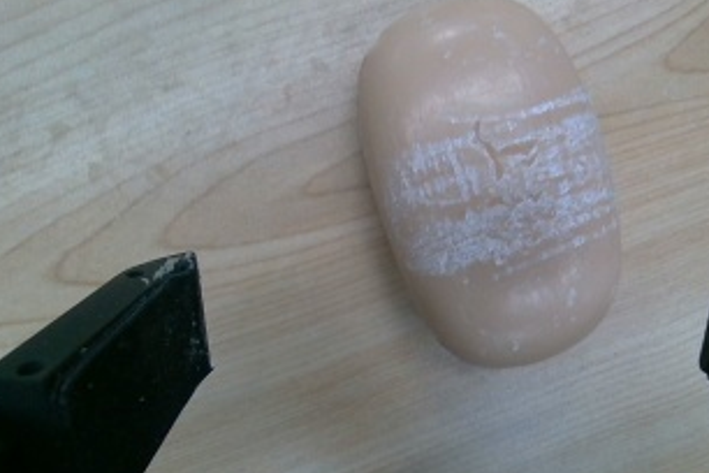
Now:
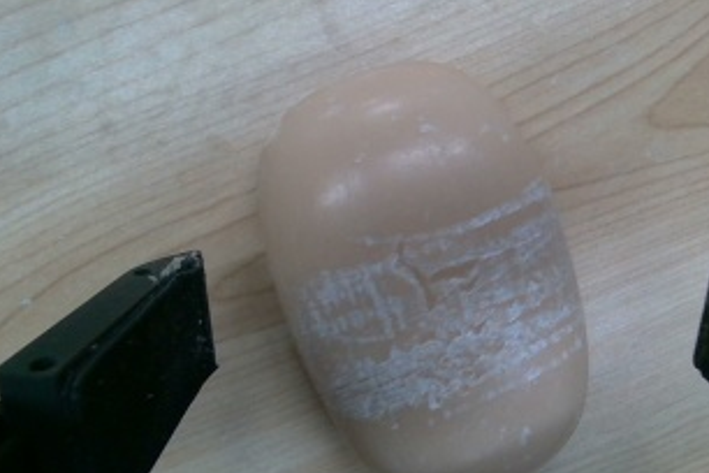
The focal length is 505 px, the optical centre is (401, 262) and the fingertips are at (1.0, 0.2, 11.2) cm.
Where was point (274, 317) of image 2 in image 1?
[358, 210]
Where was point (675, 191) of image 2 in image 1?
[688, 124]
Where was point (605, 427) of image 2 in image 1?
[631, 331]
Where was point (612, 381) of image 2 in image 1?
[638, 288]
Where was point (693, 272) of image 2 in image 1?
[704, 196]
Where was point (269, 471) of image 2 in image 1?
[342, 353]
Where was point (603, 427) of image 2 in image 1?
[629, 331]
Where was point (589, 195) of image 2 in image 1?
[617, 124]
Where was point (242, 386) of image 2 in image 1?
[323, 272]
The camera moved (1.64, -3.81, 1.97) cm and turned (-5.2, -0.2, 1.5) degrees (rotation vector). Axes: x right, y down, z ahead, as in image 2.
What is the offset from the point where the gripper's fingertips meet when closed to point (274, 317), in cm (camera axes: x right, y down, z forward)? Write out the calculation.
In image 1: (358, 210)
Lens distortion: small
With the camera's turn undone = (358, 210) rotated by (5.2, 0.2, -1.5) degrees = (357, 164)
Parallax in y = 164 - 317 = -153 px
Pixels from centre = 164 - 262 = -98 px
Depth = (focal length * move down - pixels from centre * move ahead) / parallax = (505 * (-3.81) - (-98) * 1.97) / (-153) = (-1924.05 - (-193.06)) / (-153) = -1730.99 / (-153) = 11.3 cm
Right of the camera = (x - centre x) * depth / focal length = (274 - 401) * 11.3 / 505 = -2.8 cm
Down from the camera = (y - centre y) * depth / focal length = (317 - 262) * 11.3 / 505 = 1.2 cm
From the fingertips = (right, down, depth) - fingertips = (-2.8, 1.2, 11.3) - (1.0, 0.2, 11.2) = (-3.8, 1.0, 0.1) cm
If I closed now, would that point be between the fingertips? maybe
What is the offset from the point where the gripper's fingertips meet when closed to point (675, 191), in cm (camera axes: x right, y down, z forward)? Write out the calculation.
In image 1: (688, 124)
Lens distortion: small
With the camera's turn undone = (688, 124) rotated by (5.2, 0.2, -1.5) degrees = (695, 65)
Parallax in y = 65 - 191 = -126 px
Pixels from centre = 65 - 262 = -197 px
Depth = (focal length * move down - pixels from centre * move ahead) / parallax = (505 * (-3.81) - (-197) * 1.97) / (-126) = (-1924.05 - (-388.09)) / (-126) = -1535.96 / (-126) = 12.2 cm
Right of the camera = (x - centre x) * depth / focal length = (675 - 401) * 12.2 / 505 = 6.6 cm
Down from the camera = (y - centre y) * depth / focal length = (191 - 262) * 12.2 / 505 = -1.7 cm
From the fingertips = (right, down, depth) - fingertips = (6.6, -1.7, 12.2) - (1.0, 0.2, 11.2) = (5.6, -1.9, 1.0) cm
If I closed now, would that point be between the fingertips? no
